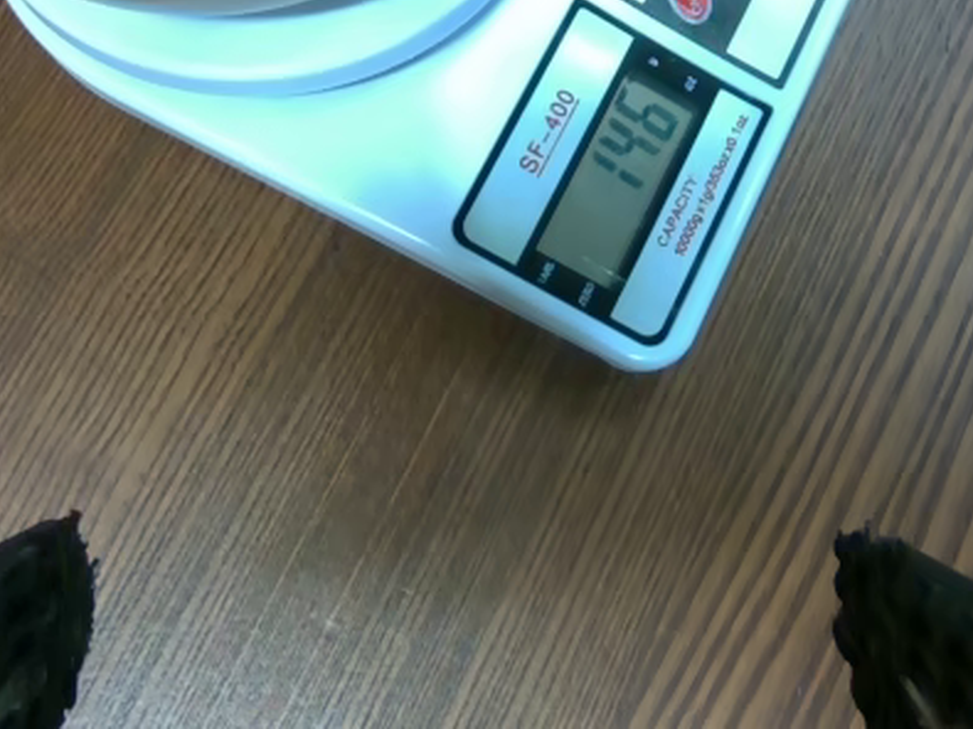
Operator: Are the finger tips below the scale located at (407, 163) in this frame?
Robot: yes
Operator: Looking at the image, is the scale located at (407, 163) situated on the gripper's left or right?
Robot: left
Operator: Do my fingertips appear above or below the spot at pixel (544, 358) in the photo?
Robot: below
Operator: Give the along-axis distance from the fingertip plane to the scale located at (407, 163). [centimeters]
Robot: 10.6
